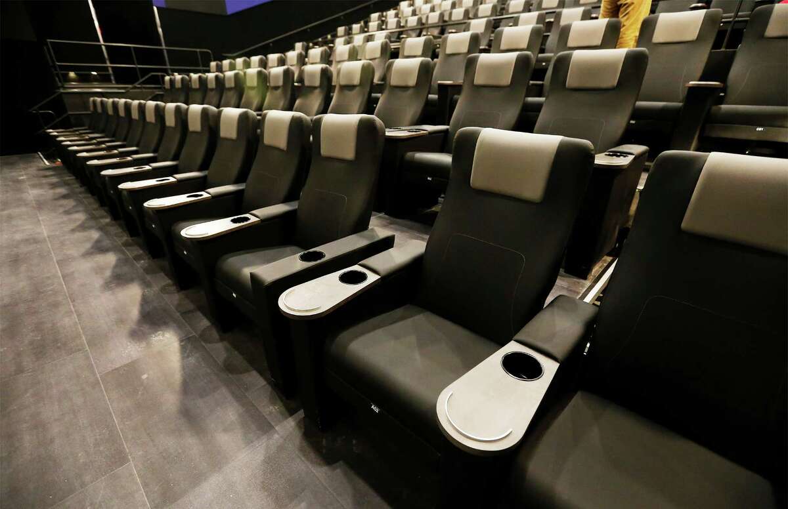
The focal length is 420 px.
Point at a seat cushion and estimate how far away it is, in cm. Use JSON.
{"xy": [406, 362], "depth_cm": 133.1}
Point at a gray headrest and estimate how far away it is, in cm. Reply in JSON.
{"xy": [513, 162], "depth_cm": 144.6}
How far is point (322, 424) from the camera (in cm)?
159.8
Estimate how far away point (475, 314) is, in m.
1.524
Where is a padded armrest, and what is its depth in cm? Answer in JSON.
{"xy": [559, 327], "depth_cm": 120.3}
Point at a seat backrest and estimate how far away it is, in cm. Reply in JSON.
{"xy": [488, 235], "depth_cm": 153.0}
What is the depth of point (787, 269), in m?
1.037
